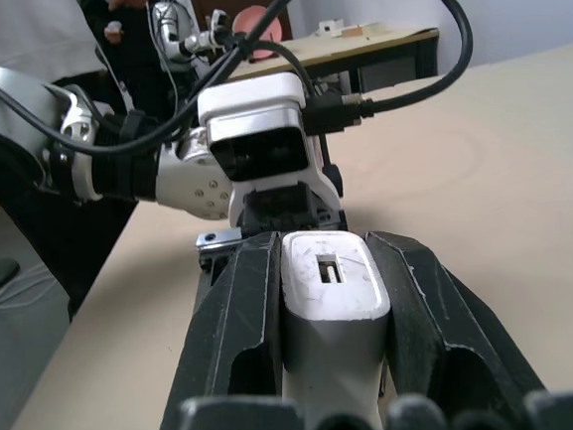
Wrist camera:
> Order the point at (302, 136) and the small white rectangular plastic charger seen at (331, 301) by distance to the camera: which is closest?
The small white rectangular plastic charger seen at (331, 301).
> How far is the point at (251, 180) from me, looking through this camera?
8.2in.
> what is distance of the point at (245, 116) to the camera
6.6in.
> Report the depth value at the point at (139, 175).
10.5in.
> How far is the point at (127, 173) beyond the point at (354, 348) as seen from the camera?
7.4in.
